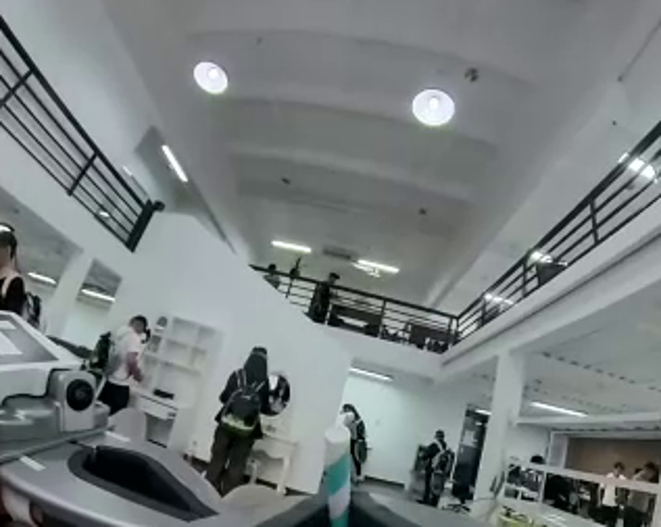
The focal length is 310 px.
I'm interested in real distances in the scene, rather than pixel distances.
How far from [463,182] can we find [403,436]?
508.2 centimetres

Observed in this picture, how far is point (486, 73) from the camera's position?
377.9 cm

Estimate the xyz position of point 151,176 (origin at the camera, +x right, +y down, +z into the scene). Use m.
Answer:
(-3.943, -2.078, 6.658)

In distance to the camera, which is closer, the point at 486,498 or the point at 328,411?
the point at 486,498

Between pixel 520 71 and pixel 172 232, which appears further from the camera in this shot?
pixel 172 232

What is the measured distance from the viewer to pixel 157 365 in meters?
3.870

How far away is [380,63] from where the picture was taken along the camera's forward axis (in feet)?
14.160

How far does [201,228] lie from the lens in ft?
16.276

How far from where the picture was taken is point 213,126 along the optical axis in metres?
6.335

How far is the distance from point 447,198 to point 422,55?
2868 mm

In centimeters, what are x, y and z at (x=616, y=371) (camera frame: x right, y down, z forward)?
(377.5, 121.5, 308.0)

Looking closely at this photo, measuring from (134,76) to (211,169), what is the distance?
2.661m

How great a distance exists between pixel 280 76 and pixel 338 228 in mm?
3882

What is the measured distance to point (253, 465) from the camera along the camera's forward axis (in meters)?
3.151

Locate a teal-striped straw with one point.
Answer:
(336, 500)

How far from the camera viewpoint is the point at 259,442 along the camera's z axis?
130.30 inches

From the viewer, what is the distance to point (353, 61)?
4438 millimetres

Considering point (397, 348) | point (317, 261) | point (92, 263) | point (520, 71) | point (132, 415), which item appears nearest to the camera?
point (132, 415)
